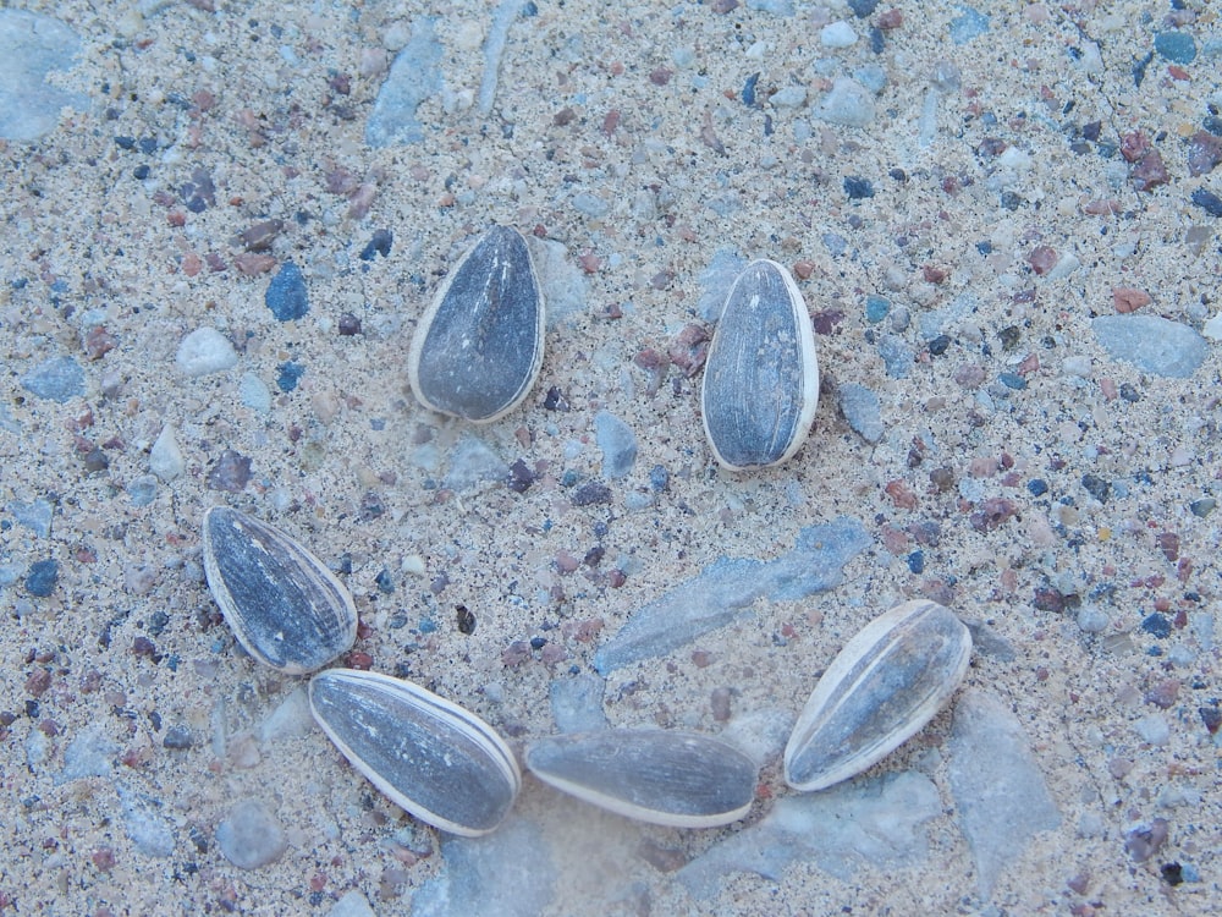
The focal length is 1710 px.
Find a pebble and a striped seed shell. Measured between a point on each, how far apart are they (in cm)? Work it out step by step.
Pebble: pixel (733, 592), depth ≈ 10.0 cm
Striped seed shell: pixel (650, 775), depth ≈ 9.4 cm
Difference in the image plane ≈ 1.1 cm
Depth difference = 10.0 - 9.4 = 0.6 cm
Distance = √(difference in the image plane² + depth difference²) = √(1.1² + 0.6²) = 1.3 cm
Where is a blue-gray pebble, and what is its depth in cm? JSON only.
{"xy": [1151, 344], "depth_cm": 10.1}
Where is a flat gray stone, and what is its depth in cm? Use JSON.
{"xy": [827, 833], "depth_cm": 9.6}
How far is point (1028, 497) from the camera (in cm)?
10.0
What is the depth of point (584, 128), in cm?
10.7
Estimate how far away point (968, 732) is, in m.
0.097
